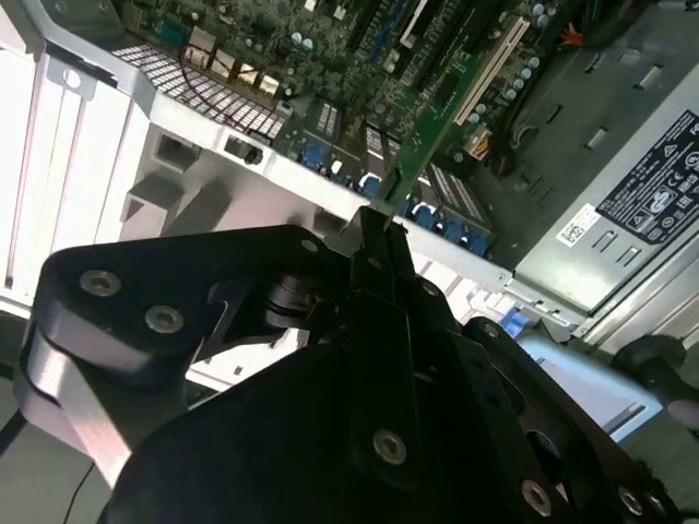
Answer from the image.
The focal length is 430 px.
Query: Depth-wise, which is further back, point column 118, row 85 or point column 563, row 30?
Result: point column 563, row 30
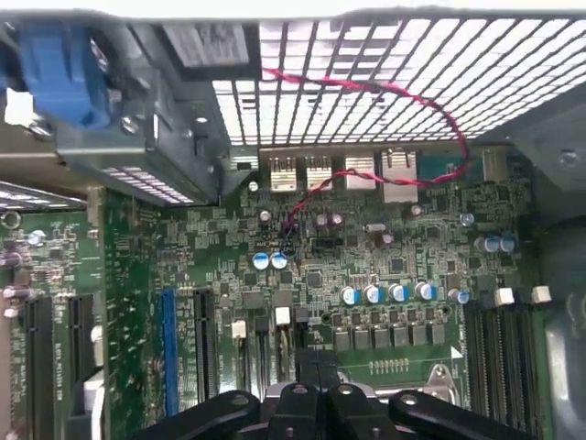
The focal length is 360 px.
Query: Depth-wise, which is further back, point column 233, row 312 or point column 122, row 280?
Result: point column 233, row 312
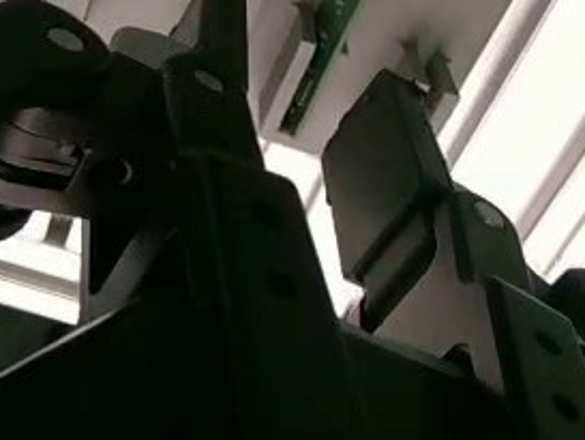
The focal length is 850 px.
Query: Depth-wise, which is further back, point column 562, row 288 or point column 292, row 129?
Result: point column 292, row 129
